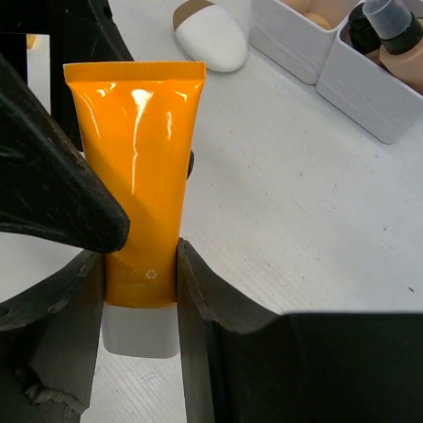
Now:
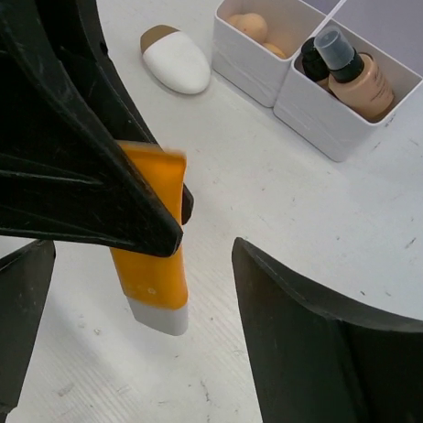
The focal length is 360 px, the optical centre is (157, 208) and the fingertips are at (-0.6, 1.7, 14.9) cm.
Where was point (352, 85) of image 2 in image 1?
[407, 56]
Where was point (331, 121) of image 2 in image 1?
[382, 98]
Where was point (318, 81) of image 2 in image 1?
[367, 54]
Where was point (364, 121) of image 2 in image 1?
[421, 97]
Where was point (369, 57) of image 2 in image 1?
out of view
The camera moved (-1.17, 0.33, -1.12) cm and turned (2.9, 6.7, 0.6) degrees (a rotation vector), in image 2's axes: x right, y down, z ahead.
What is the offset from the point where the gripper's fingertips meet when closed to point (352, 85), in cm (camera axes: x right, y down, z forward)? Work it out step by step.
In image 1: (407, 56)
Lens distortion: small
With the camera's turn undone = (407, 56) rotated by (-2.9, -6.7, -0.6) degrees = (344, 84)
Parallax in x = 344 - 352 = -8 px, too small to triangulate
Depth by eye ≈ 28.2 cm
Right of the camera ≈ 15.4 cm
Down from the camera ≈ -9.8 cm
Offset = (right, down, depth) - fingertips = (15.4, -9.8, 28.2) - (-0.6, 1.7, 14.9) = (16.0, -11.5, 13.3) cm
Is that point where the fingertips would close? no
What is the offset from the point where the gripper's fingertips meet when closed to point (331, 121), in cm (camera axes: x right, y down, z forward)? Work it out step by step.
In image 1: (382, 98)
Lens distortion: small
With the camera's turn undone = (382, 98) rotated by (-2.9, -6.7, -0.6) degrees = (324, 122)
Parallax in x = 324 - 331 = -7 px, too small to triangulate
Depth by eye ≈ 32.4 cm
Right of the camera ≈ 15.8 cm
Down from the camera ≈ -7.9 cm
Offset = (right, down, depth) - fingertips = (15.8, -7.9, 32.4) - (-0.6, 1.7, 14.9) = (16.4, -9.6, 17.5) cm
Is that point where the fingertips would close? no
